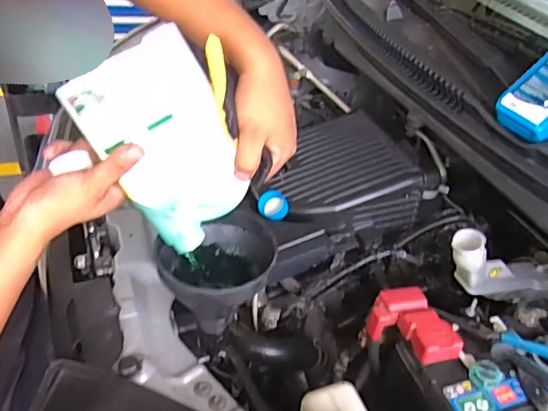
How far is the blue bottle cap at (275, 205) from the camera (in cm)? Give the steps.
Endpoints: (257, 206), (289, 206)
Actual size ~ 4.8 cm
Size in the image = 289 - 257 = 32 px
Focal length ~ 520 px
Depth = focal length * actual size / size in the image = 520 * 4.8 / 32 = 78.0 cm
